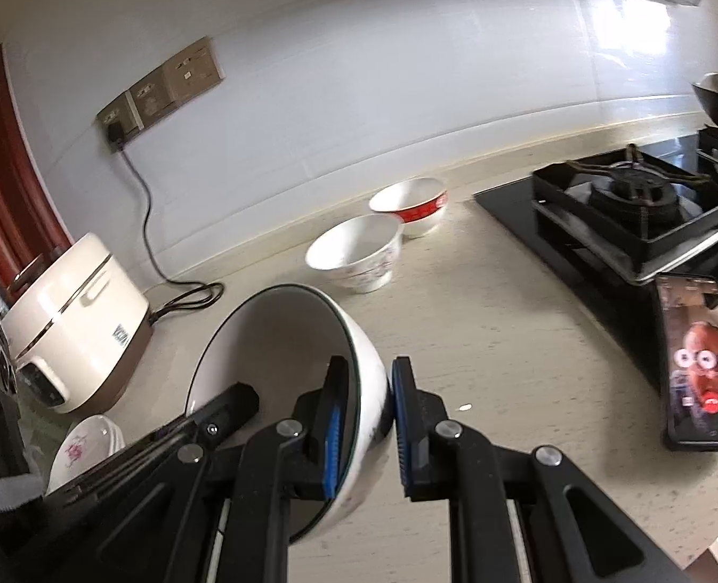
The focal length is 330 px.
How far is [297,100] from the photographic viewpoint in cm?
40.5

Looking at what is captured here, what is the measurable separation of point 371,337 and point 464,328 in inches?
3.56

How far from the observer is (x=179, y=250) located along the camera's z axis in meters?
0.529

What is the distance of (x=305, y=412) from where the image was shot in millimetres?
88

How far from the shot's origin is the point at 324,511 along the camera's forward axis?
77mm

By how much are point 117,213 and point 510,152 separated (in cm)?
69.7

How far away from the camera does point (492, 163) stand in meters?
0.461

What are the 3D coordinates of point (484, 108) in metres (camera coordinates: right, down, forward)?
(0.187, -0.277, 0.415)

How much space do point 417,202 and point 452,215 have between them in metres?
0.055

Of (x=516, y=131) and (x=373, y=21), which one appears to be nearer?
(x=373, y=21)

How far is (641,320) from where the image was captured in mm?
199

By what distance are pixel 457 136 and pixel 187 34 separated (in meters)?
0.443

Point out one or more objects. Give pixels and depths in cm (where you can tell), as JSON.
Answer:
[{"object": "counter", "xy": [525, 356], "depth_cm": 23.7}, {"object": "floral bowl", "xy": [356, 260]}, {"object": "red-banded bowl", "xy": [411, 205]}, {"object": "green-rimmed bowl", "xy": [279, 346], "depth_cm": 15.7}]

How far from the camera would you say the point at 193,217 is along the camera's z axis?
0.496 m

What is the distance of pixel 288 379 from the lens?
0.153 m

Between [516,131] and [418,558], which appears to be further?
[516,131]

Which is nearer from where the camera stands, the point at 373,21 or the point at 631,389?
the point at 631,389

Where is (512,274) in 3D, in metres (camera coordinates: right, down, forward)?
(0.161, -0.018, 0.317)
